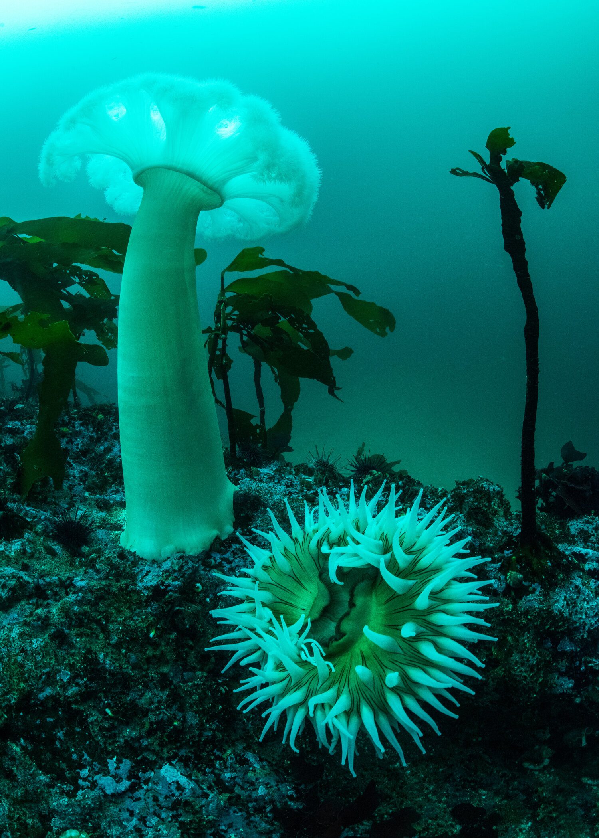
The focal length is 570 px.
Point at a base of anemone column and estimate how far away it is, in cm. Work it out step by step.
Location: (185, 530)
Edge pixels: (126, 549), (232, 517)
Size in pixels = √((232 - 126)² + (549 - 517)²) = 111 px
Physical size ≈ 11.7 cm
Depth = focal length · physical size / size in pixels = 570 · 11.7 / 111 = 60.1 cm
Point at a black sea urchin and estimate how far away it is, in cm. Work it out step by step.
Location: (369, 465)
Edge pixels: (347, 464), (397, 464)
Size in pixels = 397 - 347 = 50 px
Physical size ≈ 6.9 cm
Depth = focal length · physical size / size in pixels = 570 · 6.9 / 50 = 78.7 cm
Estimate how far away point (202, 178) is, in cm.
55.4
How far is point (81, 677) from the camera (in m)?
0.465
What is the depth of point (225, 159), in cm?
54.0
